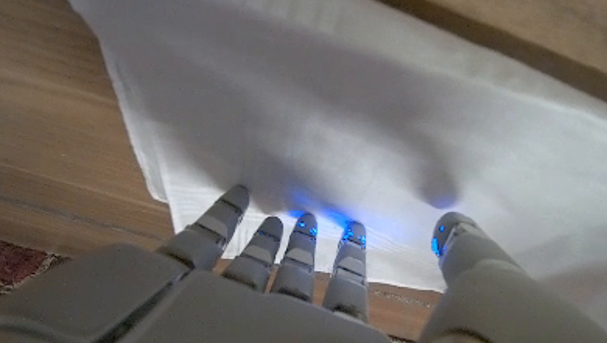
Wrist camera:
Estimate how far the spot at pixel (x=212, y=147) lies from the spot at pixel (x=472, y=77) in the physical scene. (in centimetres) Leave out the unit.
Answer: 10.6
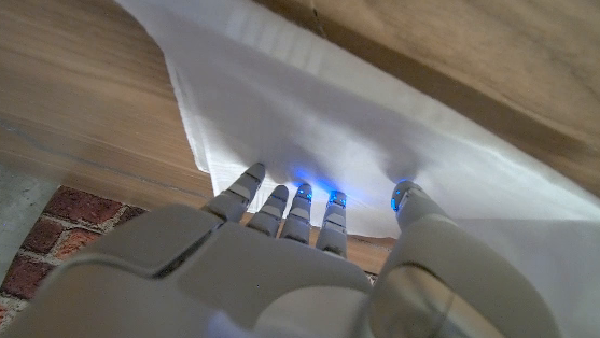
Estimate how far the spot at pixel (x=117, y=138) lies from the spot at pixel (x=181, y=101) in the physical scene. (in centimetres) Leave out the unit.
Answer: 12.9
